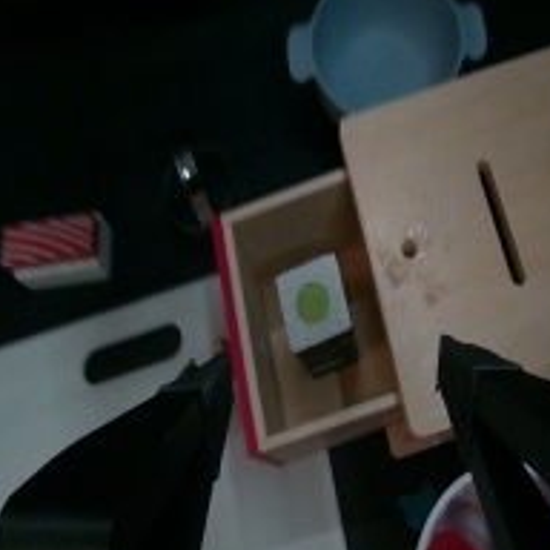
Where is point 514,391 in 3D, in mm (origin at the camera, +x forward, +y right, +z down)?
(97, 55, 20)

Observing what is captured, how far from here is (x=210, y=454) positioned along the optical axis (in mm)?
123

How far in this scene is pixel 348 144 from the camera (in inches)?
9.68

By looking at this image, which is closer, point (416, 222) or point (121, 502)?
point (121, 502)

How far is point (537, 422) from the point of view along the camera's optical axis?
0.086 metres

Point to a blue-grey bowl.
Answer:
(391, 27)

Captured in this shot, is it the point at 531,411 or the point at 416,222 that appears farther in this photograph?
the point at 416,222

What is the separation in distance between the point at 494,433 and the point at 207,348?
0.846 ft

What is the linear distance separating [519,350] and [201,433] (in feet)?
0.572

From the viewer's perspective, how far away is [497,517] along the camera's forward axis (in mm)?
105

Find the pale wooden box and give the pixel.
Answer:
(491, 204)

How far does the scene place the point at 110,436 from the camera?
0.094 metres

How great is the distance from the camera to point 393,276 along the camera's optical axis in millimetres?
230

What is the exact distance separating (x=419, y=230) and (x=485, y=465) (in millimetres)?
135

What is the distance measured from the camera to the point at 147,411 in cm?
10.4

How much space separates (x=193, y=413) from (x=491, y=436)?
79mm

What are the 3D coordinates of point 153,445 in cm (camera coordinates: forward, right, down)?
(9.0, -2.4, 2.6)

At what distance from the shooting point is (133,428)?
0.317 feet
